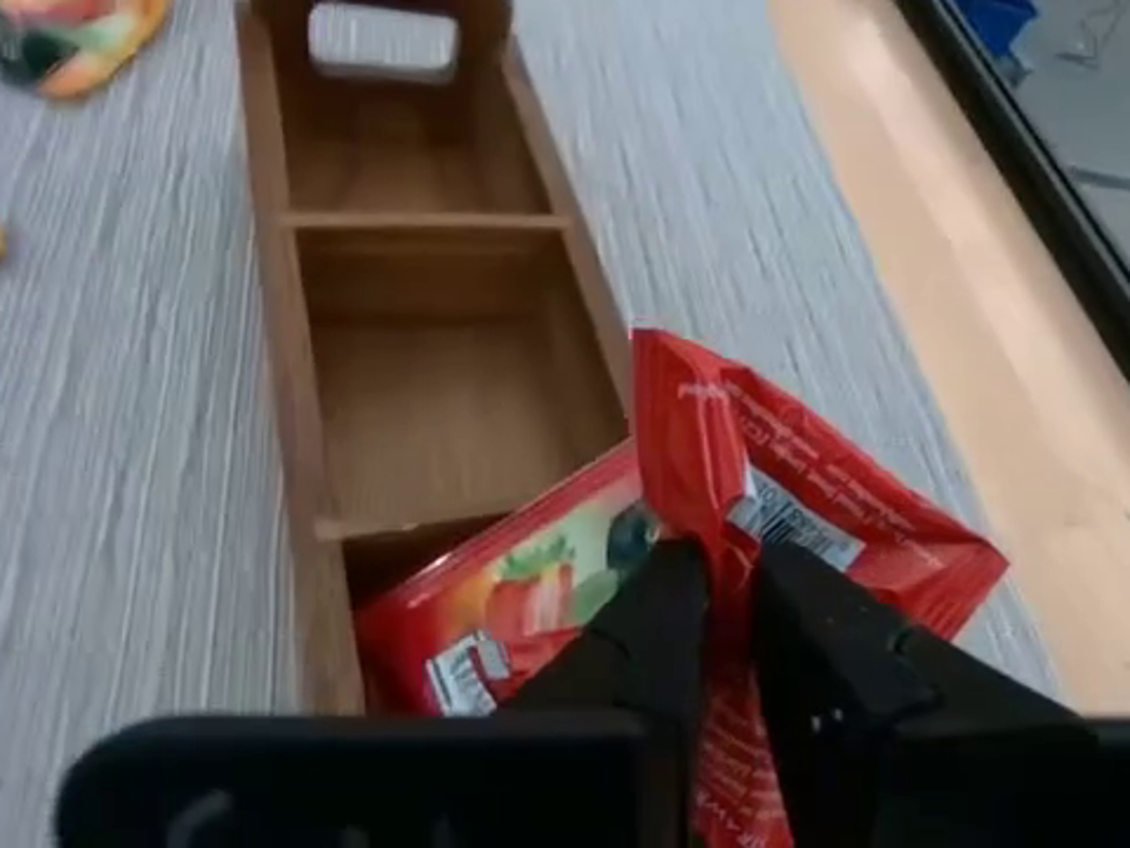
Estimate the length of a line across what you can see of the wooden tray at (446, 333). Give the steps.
Actual span ≈ 7.9 cm
Edges: (268, 359), (620, 324)
Apparent span = √((620 − 268)² + (359 − 324)²) = 354 px
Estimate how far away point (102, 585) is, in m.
0.162
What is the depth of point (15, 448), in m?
0.170
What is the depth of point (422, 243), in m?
0.198
